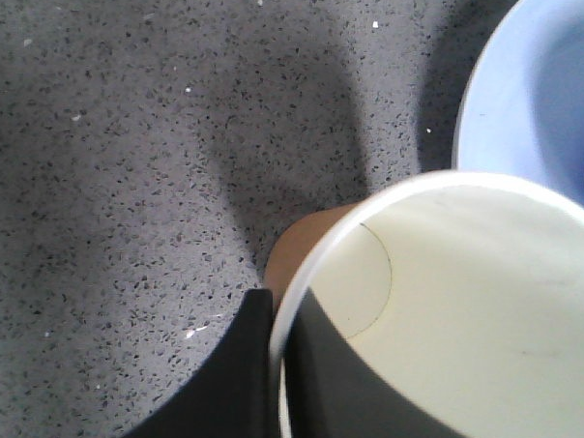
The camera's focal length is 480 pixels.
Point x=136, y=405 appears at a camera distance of 0.212 metres.
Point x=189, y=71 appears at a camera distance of 0.217 metres.
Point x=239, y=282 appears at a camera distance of 0.221 metres.
